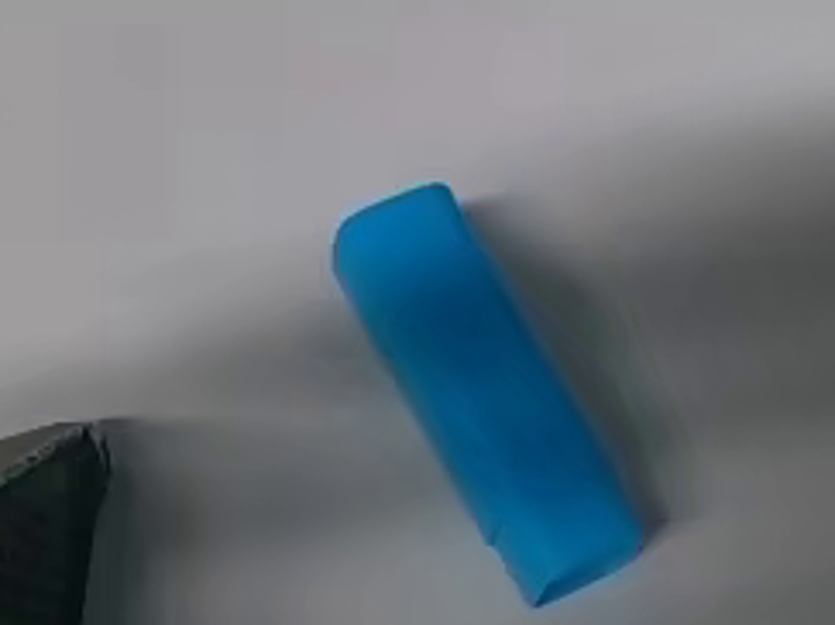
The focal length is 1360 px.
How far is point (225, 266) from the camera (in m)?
0.11
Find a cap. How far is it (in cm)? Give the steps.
Location: (486, 393)
Edge pixels: (377, 202), (593, 578)
Apparent span = √((593 - 377)² + (578 - 202)²) = 434 px
Physical span ≈ 3.4 cm
Depth = focal length × physical span / apparent span = 1360 × 3.4 / 434 = 10.7 cm
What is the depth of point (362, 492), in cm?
10.6
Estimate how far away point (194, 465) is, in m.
0.11
